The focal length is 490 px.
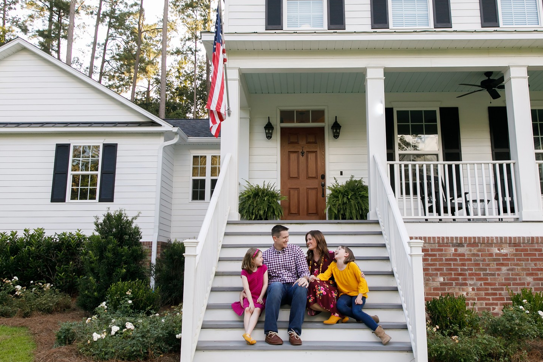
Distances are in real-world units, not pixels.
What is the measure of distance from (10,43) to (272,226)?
26.9ft

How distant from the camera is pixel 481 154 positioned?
31.2 feet

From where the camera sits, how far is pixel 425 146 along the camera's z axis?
9.63 meters

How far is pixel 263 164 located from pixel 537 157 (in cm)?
547

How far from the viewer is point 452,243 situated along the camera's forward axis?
6.95 m

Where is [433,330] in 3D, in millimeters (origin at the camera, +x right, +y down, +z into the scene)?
(1782, 1636, 5302)

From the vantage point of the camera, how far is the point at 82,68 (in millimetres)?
25718

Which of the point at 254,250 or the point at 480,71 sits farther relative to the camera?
the point at 480,71

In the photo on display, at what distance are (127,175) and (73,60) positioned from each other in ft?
57.1

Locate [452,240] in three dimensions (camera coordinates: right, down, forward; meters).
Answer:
(2.63, 0.87, 6.95)

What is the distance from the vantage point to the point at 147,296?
690cm

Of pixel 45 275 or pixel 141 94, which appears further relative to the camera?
pixel 141 94

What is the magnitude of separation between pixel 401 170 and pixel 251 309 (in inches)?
149

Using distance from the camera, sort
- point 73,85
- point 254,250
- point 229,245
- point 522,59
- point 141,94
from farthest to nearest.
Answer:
point 141,94 → point 73,85 → point 522,59 → point 229,245 → point 254,250

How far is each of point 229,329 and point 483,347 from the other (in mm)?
2606

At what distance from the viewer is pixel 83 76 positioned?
1118 centimetres

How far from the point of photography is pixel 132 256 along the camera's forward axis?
848cm

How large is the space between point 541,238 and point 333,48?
14.3 ft

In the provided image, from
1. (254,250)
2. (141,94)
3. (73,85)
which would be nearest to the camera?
(254,250)

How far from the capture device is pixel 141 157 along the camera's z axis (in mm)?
10990

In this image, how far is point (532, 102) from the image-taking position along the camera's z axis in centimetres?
961

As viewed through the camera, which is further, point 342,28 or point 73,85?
point 73,85

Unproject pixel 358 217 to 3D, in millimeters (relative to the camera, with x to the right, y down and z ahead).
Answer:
(1457, 606, 8055)
